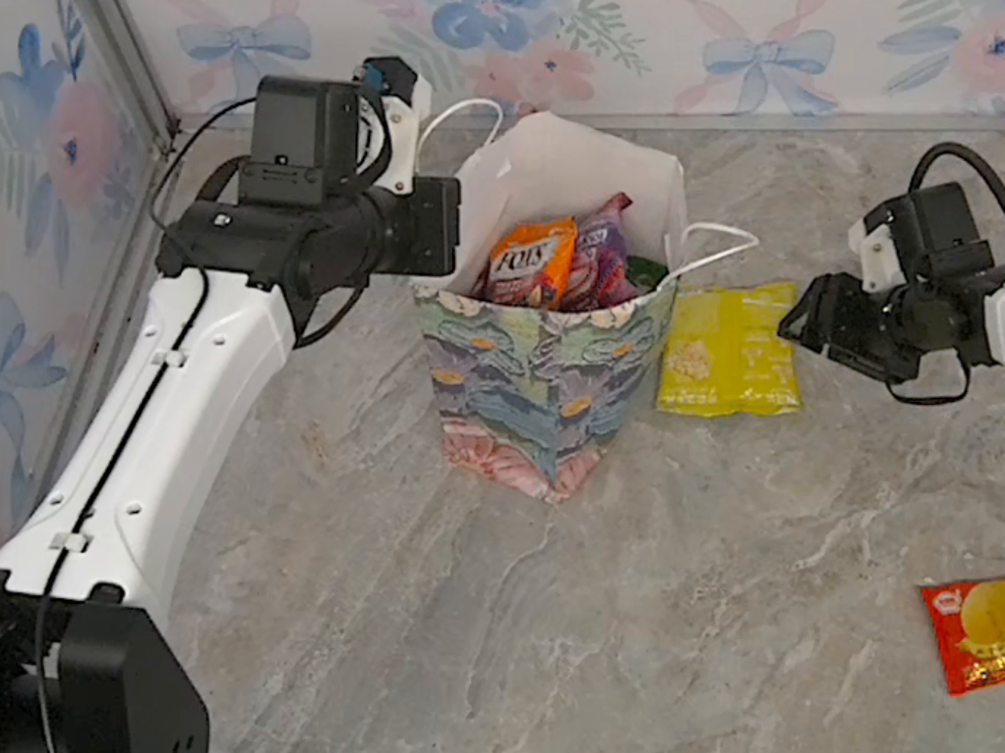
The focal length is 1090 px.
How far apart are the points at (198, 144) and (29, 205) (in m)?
0.46
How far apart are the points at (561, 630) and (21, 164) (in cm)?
64.4
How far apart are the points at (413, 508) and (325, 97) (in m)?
0.44
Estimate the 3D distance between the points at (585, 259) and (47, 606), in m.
0.53
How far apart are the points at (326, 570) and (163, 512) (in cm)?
47.2
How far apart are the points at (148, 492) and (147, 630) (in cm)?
6.4
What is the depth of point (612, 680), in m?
0.85
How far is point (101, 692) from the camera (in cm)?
41.4
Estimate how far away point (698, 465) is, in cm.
97.4
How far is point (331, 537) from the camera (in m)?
0.93
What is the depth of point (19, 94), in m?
1.00
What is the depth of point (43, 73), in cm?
104.7
